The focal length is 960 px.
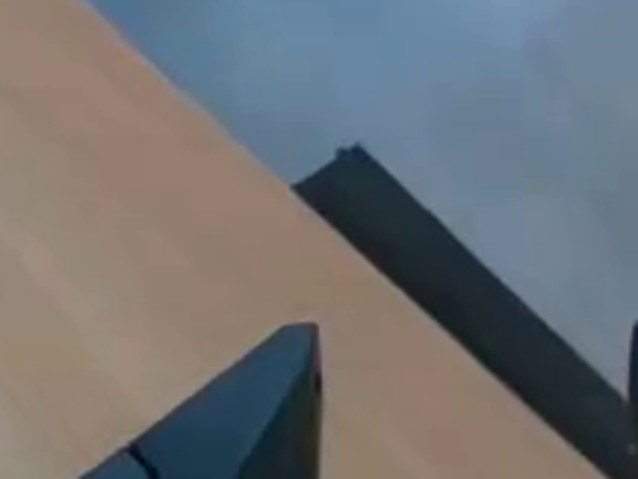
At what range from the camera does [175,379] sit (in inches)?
8.65

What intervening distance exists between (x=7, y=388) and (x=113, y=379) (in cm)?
2.3

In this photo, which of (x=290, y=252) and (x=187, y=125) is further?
(x=187, y=125)

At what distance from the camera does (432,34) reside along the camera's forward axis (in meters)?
1.62

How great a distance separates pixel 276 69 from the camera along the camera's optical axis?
1.60 meters

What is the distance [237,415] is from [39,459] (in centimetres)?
14.4

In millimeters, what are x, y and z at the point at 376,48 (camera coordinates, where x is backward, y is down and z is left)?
(-1614, -324, -100)

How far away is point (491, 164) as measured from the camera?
4.861 ft

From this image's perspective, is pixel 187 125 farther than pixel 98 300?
Yes

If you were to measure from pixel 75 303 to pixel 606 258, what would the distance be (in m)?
1.25

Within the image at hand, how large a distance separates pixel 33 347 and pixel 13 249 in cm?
2.8

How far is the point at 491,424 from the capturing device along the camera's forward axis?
209 mm

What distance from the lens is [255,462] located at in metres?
0.07

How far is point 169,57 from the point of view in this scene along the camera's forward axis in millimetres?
1627

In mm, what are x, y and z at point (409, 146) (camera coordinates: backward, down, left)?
(-1508, -148, -145)

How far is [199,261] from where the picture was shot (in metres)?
0.23

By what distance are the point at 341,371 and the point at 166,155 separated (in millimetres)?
76

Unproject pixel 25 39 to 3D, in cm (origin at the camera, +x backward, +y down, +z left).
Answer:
(-27.5, -5.7, 8.2)

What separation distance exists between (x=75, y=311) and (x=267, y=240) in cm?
4.8

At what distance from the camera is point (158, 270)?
23.4 centimetres
